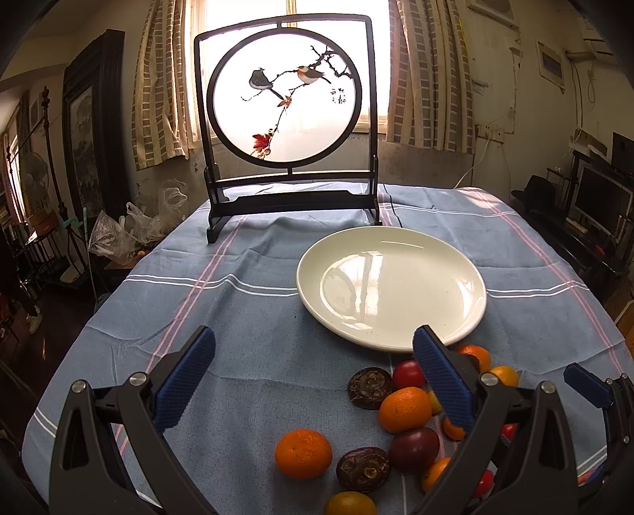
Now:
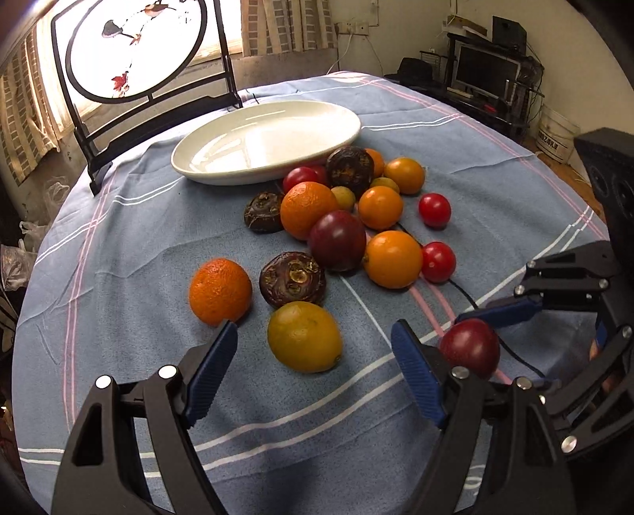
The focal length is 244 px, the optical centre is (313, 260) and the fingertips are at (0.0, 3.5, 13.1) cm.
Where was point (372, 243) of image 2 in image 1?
[438, 464]
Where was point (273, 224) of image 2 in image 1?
[371, 406]
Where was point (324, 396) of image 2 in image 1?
out of view
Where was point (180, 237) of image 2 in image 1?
[284, 374]
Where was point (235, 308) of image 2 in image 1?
[310, 475]
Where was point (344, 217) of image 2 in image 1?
[428, 437]
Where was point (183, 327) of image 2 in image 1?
[261, 463]
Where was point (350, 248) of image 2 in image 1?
[419, 463]
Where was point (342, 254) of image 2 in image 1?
[411, 464]
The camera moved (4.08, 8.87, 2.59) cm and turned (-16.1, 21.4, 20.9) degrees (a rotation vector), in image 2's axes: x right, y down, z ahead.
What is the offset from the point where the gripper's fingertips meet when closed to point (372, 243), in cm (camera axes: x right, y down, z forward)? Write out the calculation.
Match in image 1: (438, 464)
Lens distortion: too large to triangulate
Estimated depth ≈ 15.3 cm
Right of the camera = (x - centre x) × depth / focal length = (372 - 313) × 15.3 / 244 = 3.7 cm
Down from the camera = (y - centre y) × depth / focal length = (243 - 260) × 15.3 / 244 = -1.1 cm
Offset = (right, down, depth) - fingertips = (3.7, -1.1, 15.3) - (0.0, 3.5, 13.1) = (3.7, -4.6, 2.2) cm
Would the fingertips close on that exact spot? no
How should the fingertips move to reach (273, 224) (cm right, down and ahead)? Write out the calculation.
Match in image 1: (371, 406)
Lens distortion: too large to triangulate
Estimated depth ≈ 19.5 cm
Right of the camera ≈ -3.3 cm
Down from the camera ≈ -3.0 cm
Offset = (right, down, depth) - fingertips = (-3.3, -3.0, 19.5) - (0.0, 3.5, 13.1) = (-3.3, -6.5, 6.4) cm
Would the fingertips close on that exact spot? no
